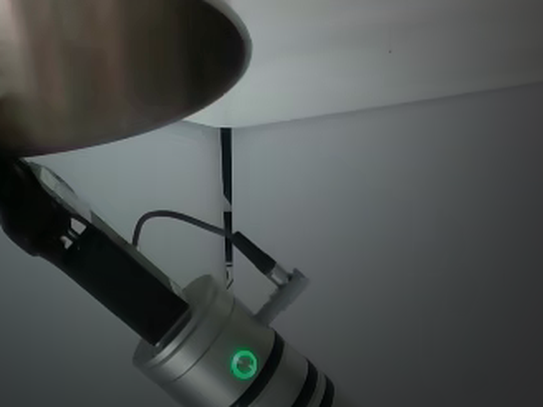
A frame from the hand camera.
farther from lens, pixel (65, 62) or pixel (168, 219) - pixel (168, 219)
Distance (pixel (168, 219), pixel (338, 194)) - 0.17 m
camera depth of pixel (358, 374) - 0.98 m
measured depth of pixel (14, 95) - 0.47 m
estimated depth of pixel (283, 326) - 1.03 m
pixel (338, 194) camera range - 1.01 m
